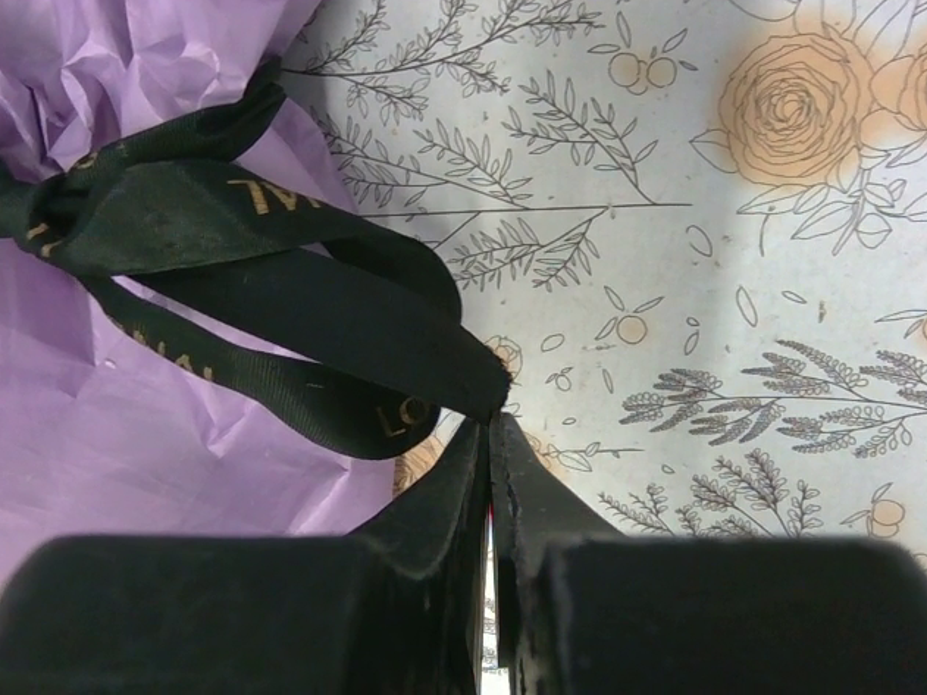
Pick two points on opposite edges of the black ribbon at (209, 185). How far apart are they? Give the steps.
Physical span ≈ 7.9 cm
Opposite edges: (141, 341), (263, 64)
Span in pixels = √((263 − 141)² + (341 − 64)²) = 303 px
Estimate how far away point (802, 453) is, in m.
0.20
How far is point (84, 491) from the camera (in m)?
0.20
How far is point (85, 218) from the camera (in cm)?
15.0
